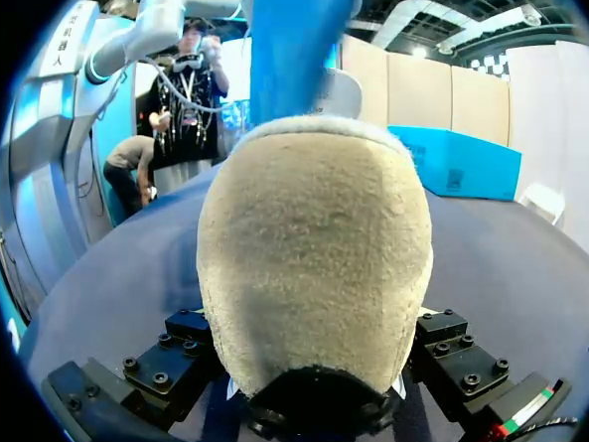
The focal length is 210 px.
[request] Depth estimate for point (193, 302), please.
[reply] 15.2 cm, roughly.
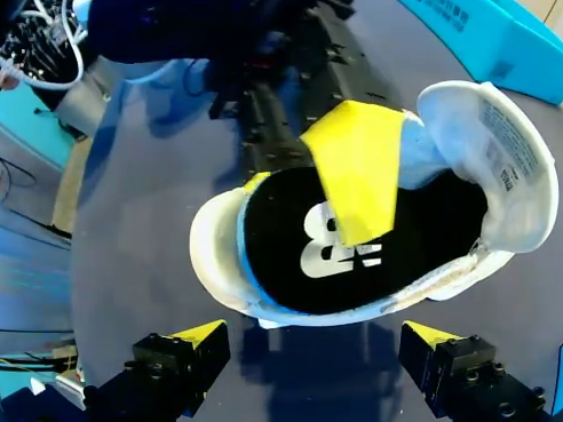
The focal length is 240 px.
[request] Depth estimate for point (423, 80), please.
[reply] 25.2 cm, roughly.
